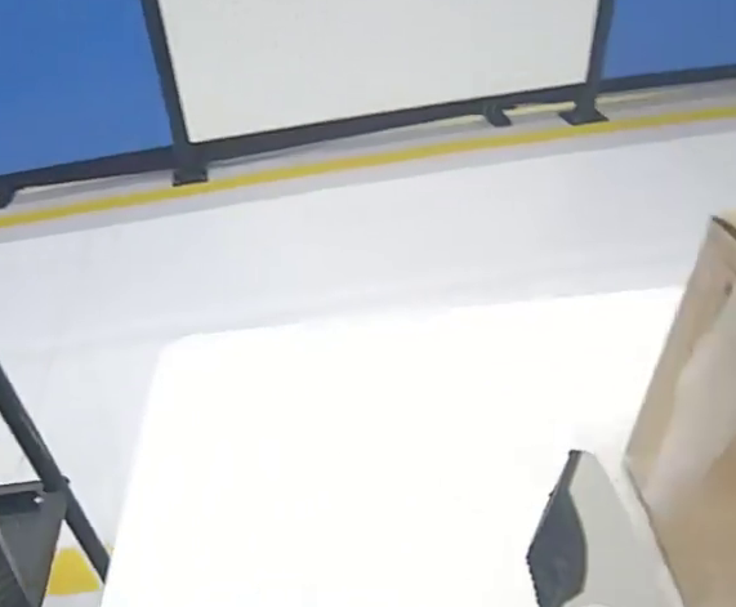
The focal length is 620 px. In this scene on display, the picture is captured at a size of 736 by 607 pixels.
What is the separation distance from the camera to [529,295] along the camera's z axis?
167.0 cm

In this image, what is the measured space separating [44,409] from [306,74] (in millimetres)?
1527

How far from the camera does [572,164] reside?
7.530 ft

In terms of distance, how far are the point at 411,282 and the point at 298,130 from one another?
988 millimetres

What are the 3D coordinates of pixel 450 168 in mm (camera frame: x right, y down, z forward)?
(275, -458, 2334)

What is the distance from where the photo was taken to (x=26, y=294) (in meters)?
1.804

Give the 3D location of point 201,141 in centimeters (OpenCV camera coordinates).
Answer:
(-62.1, -61.1, 238.3)

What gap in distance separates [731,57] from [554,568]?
2983mm

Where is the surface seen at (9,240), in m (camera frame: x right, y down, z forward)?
(-1.278, -0.251, 2.108)

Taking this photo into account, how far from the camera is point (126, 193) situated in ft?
7.724

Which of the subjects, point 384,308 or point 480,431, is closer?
point 480,431

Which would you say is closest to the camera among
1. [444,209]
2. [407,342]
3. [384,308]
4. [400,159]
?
[407,342]

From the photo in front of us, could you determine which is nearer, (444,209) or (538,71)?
(444,209)

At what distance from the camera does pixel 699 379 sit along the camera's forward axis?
0.316 meters

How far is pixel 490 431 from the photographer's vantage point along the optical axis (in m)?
0.420

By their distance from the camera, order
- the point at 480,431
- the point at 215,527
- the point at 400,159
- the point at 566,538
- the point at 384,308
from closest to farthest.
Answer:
1. the point at 566,538
2. the point at 215,527
3. the point at 480,431
4. the point at 384,308
5. the point at 400,159

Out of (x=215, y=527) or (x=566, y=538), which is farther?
(x=215, y=527)

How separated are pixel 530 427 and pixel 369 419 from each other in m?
0.105

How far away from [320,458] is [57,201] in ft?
7.621

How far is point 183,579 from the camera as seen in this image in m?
0.328

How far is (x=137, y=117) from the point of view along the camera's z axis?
2287 millimetres

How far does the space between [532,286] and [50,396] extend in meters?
1.256

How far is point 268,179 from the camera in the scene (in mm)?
2358
